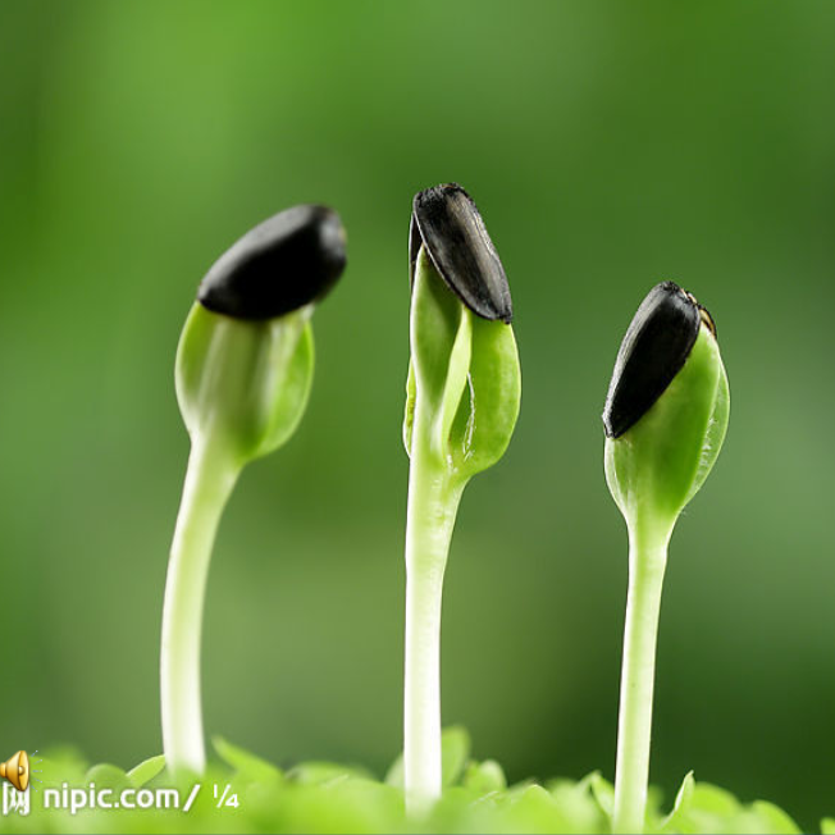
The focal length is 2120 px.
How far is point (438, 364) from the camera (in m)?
0.151
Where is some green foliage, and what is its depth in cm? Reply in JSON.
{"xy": [459, 378], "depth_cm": 15.0}
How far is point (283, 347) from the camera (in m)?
0.150
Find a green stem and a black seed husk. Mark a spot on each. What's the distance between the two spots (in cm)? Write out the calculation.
Green stem: at (424, 623), depth ≈ 15.3 cm
Black seed husk: at (652, 355), depth ≈ 14.7 cm
Gap across the image ≈ 2.6 cm
Depth gap = 15.3 - 14.7 = 0.6 cm
Straight-line distance = √(gap across the image² + depth gap²) = √(2.6² + 0.6²) = 2.7 cm
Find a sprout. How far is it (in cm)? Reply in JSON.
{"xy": [447, 437], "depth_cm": 15.3}
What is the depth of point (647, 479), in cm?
15.2
